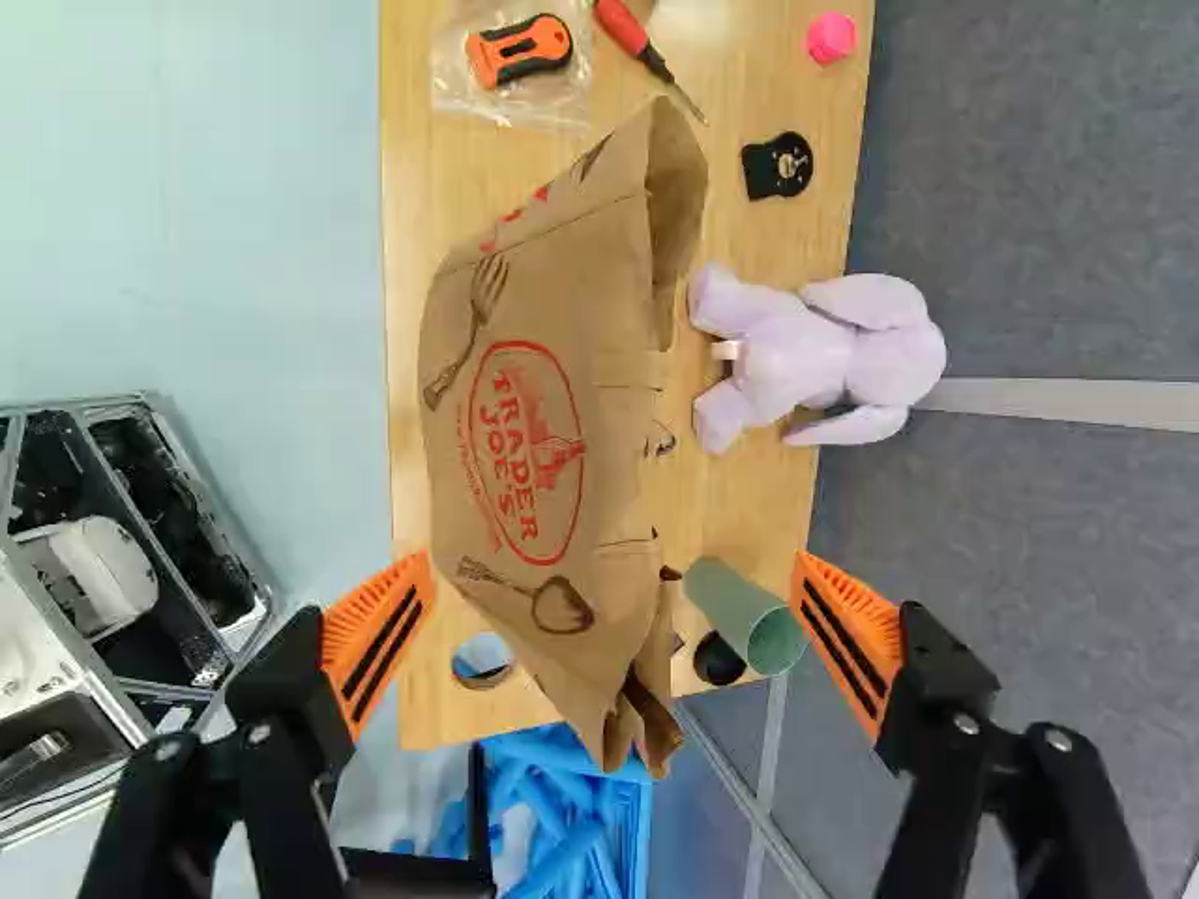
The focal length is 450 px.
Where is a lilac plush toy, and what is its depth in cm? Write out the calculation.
Pixel: (827, 356)
Edge pixels: (736, 358), (947, 348)
Size in pixels = √((947 - 736)² + (358 - 348)²) = 211 px
Physical size ≈ 22.9 cm
Distance from the camera = focal length · physical size / size in pixels = 450 · 22.9 / 211 = 48.8 cm
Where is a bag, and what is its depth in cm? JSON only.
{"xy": [534, 452], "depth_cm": 35.8}
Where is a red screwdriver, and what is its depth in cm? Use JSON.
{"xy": [632, 32], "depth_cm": 47.0}
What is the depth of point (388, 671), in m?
0.144
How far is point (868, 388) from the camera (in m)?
0.529
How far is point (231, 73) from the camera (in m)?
0.881
